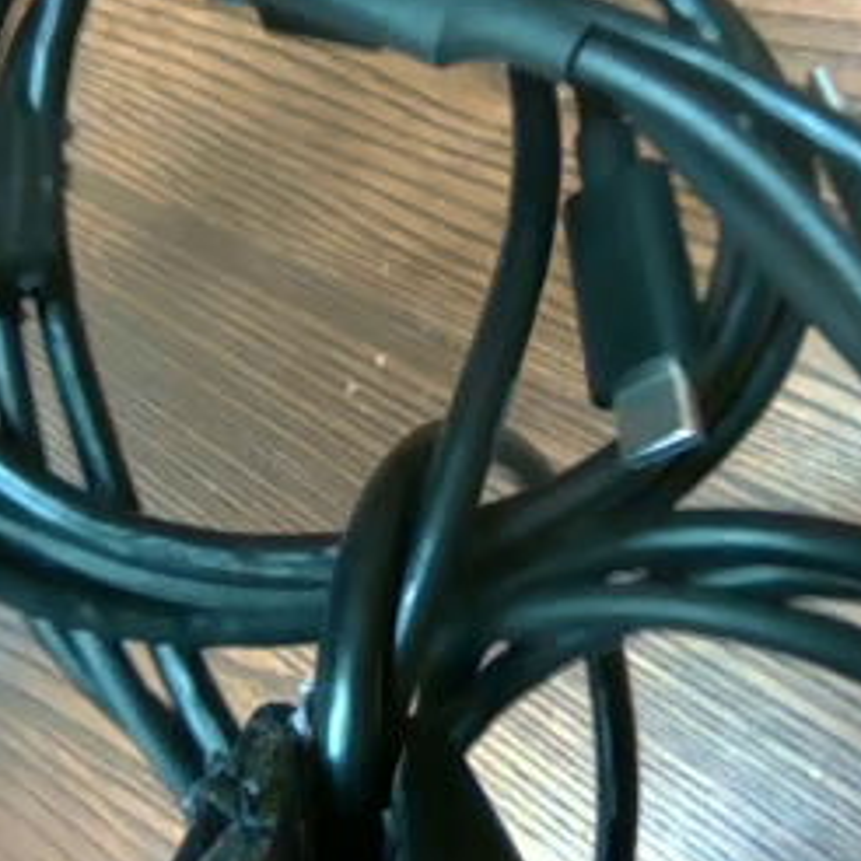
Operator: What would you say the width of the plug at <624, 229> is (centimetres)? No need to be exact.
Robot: I'd estimate 1 cm.
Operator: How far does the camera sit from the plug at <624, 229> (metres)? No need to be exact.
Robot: The camera is 0.11 m from the plug at <624, 229>.
